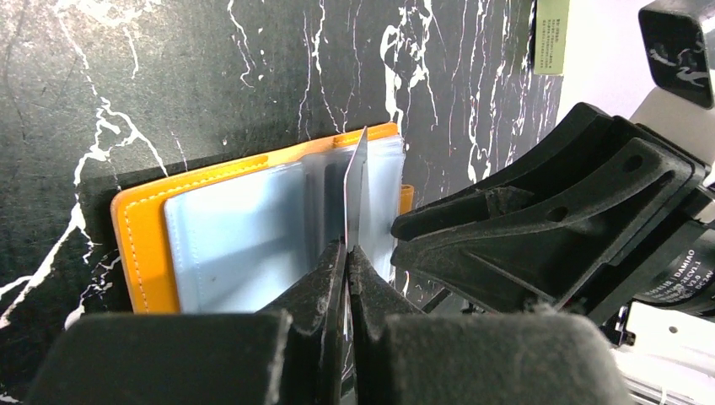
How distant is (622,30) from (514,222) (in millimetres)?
602

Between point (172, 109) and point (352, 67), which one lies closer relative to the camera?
point (172, 109)

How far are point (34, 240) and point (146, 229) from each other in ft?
0.086

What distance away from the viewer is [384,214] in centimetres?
20.5

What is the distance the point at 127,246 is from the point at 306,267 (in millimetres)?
80

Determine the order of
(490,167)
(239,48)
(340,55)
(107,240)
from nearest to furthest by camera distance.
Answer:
(107,240) < (239,48) < (340,55) < (490,167)

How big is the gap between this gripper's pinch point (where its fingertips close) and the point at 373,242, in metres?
0.052

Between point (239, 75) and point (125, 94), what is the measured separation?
40mm

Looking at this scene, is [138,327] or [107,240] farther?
[107,240]

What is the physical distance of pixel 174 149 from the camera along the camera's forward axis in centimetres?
12.0

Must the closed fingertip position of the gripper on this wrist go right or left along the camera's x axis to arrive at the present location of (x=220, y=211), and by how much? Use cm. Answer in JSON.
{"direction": "left", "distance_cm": 4.3}

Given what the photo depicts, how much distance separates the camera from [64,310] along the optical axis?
4.11 inches

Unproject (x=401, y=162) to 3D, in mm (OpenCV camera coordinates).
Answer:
(29, -25, 210)

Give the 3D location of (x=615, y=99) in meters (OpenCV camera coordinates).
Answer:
(0.434, -0.175, 0.590)

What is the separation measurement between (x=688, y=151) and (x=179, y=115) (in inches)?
8.21

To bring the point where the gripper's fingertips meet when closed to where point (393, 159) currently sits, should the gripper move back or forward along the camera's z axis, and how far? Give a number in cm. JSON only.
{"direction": "forward", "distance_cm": 5.4}

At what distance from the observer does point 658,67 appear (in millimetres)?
172

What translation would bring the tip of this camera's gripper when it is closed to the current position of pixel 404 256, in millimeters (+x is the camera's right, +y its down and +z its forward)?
(30, 8, 38)

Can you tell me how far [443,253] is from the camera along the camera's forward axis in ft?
0.598

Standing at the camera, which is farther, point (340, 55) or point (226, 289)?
point (340, 55)

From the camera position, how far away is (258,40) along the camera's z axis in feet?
0.448

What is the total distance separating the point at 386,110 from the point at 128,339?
0.648 ft

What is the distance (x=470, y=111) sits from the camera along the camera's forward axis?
1.024 ft

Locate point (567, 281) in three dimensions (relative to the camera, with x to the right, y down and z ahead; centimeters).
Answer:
(10.0, 3.5, 16.8)

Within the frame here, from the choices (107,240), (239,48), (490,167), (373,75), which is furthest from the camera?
(490,167)

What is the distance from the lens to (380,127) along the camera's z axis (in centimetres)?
20.1

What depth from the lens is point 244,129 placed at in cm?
14.0
